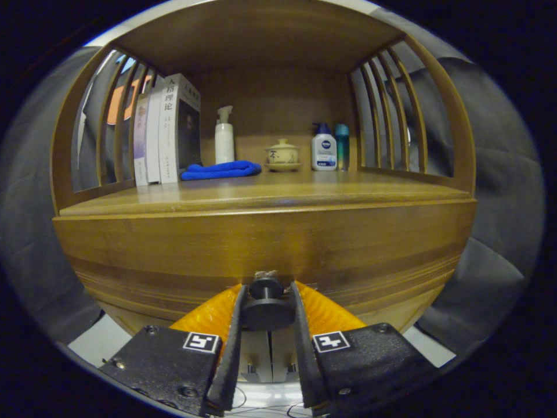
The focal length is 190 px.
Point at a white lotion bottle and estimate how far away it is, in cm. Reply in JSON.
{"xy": [323, 148], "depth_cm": 40.8}
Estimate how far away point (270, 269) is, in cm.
13.1
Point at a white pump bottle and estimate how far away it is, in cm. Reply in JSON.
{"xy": [223, 136], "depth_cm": 38.7}
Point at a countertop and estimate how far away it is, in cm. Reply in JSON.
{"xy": [266, 194], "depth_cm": 13.2}
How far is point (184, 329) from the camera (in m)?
0.069
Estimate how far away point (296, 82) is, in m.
0.388
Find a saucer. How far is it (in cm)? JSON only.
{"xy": [283, 166], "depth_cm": 38.5}
